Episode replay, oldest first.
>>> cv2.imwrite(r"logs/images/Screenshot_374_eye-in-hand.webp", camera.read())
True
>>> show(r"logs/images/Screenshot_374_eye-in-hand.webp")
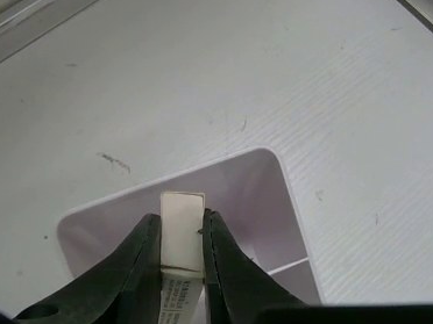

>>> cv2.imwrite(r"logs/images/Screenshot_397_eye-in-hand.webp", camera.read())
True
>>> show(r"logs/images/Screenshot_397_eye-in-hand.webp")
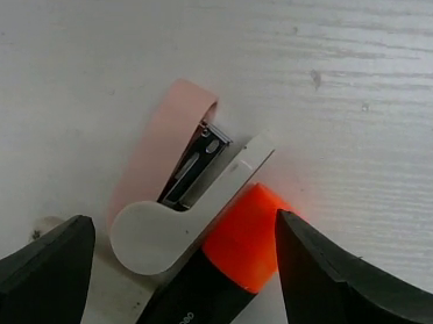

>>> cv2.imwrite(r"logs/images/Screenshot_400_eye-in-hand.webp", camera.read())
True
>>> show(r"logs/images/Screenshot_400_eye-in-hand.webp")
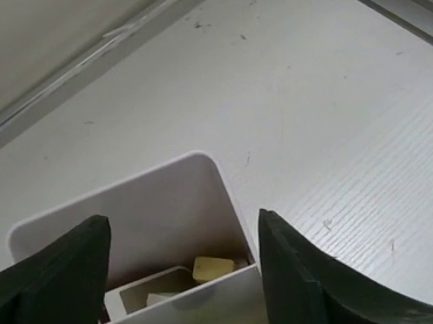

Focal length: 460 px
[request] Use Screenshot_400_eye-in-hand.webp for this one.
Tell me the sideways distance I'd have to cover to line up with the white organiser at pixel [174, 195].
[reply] Left by 6 mm
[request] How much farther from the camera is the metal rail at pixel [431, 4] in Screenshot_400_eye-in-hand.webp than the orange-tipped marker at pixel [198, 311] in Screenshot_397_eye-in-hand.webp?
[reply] 214 mm
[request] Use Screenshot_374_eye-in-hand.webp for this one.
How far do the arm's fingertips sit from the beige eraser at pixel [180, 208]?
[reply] Around 13 mm
